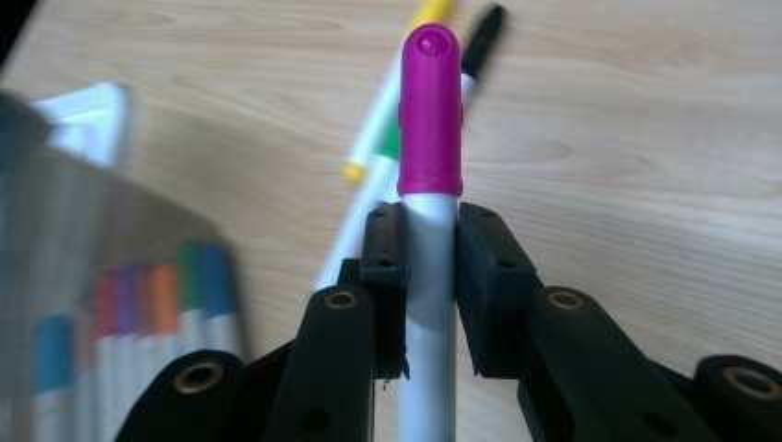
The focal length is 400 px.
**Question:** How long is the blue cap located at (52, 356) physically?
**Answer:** ~1.8 inches

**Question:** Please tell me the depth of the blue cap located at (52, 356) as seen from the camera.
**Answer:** ~9.7 inches

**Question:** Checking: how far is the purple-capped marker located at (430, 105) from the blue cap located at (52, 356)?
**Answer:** ~11.3 inches

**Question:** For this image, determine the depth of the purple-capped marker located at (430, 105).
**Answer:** ~3.9 inches

